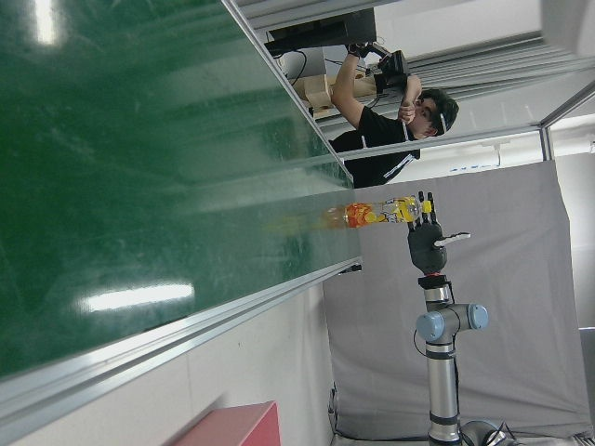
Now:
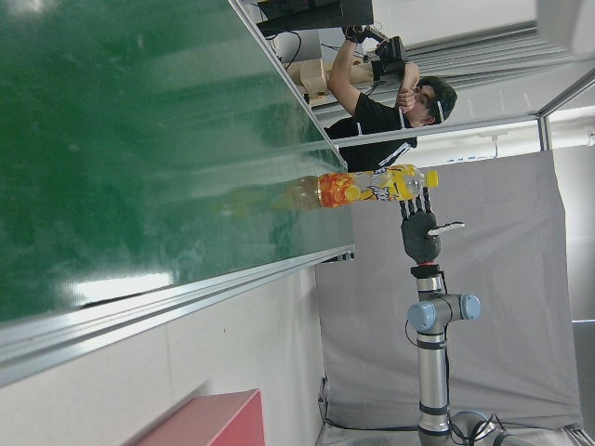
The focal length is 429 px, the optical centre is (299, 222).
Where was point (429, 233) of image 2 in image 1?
[435, 244]
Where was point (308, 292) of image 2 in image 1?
[316, 303]
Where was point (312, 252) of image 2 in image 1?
[324, 266]
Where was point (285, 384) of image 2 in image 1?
[297, 395]
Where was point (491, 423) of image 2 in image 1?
[501, 432]
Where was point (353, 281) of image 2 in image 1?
[361, 292]
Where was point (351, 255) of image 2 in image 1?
[359, 267]
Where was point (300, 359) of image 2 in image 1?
[310, 370]
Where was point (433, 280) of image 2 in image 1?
[440, 290]
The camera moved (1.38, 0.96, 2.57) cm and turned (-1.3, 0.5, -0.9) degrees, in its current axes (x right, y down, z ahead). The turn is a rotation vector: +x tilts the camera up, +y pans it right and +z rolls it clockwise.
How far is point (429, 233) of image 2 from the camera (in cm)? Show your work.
Same point in image 1: (435, 244)
Lens distortion: small
Without the rotation = (435, 244) rotated by (1.3, -0.5, 0.9) degrees = (430, 236)
Parallax in y = 236 - 233 = 3 px, too small to triangulate
Depth ≈ 125.4 cm
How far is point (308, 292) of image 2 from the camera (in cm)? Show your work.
Same point in image 1: (316, 303)
Lens distortion: small
Without the rotation = (316, 303) rotated by (1.3, -0.5, 0.9) degrees = (311, 293)
Parallax in x = 311 - 308 = 3 px, too small to triangulate
Depth ≈ 156.4 cm
